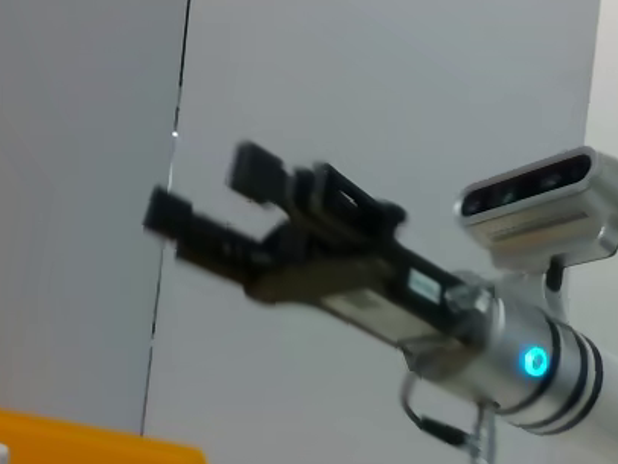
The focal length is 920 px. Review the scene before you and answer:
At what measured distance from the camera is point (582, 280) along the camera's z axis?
264.4cm

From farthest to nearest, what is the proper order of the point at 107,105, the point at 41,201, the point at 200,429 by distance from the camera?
the point at 200,429, the point at 107,105, the point at 41,201

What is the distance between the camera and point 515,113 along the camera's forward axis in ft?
2.925

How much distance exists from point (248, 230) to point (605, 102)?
197.4 centimetres

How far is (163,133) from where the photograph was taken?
3.114 ft

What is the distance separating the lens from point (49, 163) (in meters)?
0.763

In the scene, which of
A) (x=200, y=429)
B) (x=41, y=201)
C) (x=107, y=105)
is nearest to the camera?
(x=41, y=201)

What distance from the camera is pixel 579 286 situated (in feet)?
8.676

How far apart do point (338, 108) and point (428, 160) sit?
0.342ft

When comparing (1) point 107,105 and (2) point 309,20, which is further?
(2) point 309,20

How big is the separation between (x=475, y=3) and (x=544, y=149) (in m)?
0.155

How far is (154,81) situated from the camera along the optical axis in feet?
3.014

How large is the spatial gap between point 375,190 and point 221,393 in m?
0.258

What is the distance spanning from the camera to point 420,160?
908mm

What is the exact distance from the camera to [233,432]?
0.933 m

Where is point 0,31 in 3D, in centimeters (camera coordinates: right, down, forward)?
(-22.9, -15.0, 69.3)

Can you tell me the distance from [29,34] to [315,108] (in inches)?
12.20

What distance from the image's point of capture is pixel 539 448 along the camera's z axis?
0.863 m

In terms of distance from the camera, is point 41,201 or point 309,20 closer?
point 41,201

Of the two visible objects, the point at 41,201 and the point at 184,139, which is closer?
the point at 41,201

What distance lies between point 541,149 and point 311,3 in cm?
27.0

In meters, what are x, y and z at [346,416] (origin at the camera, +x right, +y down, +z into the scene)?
(0.037, 0.181, 0.906)

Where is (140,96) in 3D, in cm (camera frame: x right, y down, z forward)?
(-16.3, -13.1, 89.8)
